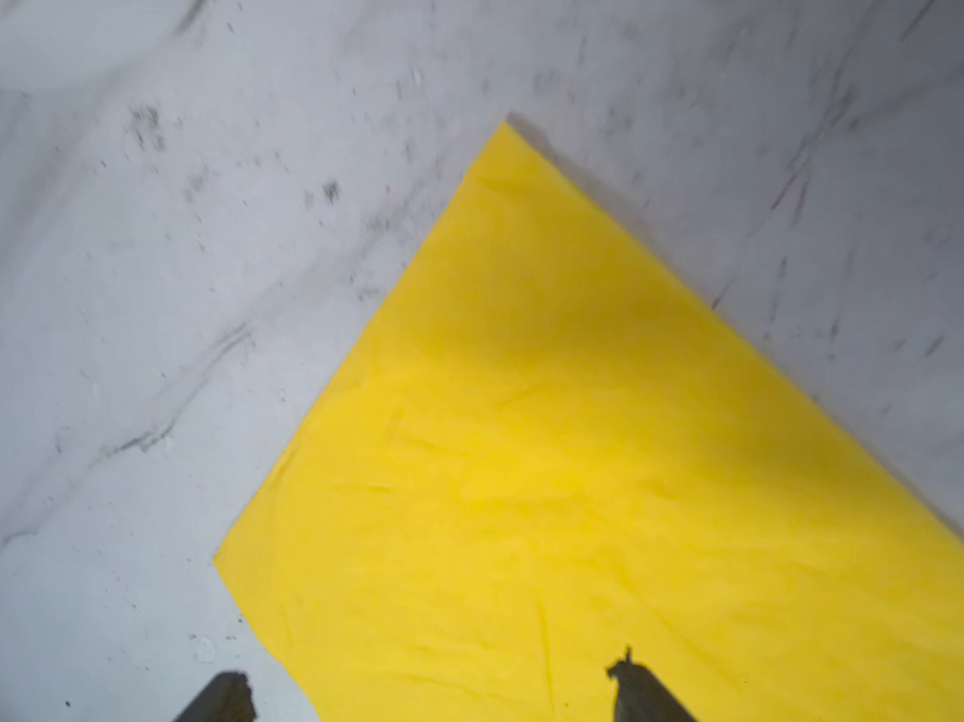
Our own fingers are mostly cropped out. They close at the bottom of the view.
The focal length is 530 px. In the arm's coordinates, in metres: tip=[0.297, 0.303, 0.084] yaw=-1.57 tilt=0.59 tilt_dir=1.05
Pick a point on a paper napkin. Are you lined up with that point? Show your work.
Paper napkin: at (620, 507)
Going straight down, the gripper lands at: (543, 530)
Error right in the picture: about 0.021 m
Error up in the picture: about 0.011 m
Picture right, in the arm's axes = (cos(yaw), sin(yaw)) = (cos(-1.57), sin(-1.57)) = (0.001, -1.000)
Picture up, in the arm's axes = (-sin(yaw), cos(yaw)) = (1.000, 0.001)
Move = error right * picture right + error up * picture up = 0.021 * (0.001, -1.000) + 0.011 * (1.000, 0.001) = (0.011, -0.021) m
New position = tip + move = (0.297, 0.303) + (0.011, -0.021) = (0.308, 0.282) m
Length of the move = sqrt(0.011^2 + (-0.021)^2) = 0.024 m
Lined up (within 0.02 m)? 0.024 >= 0.02, so no
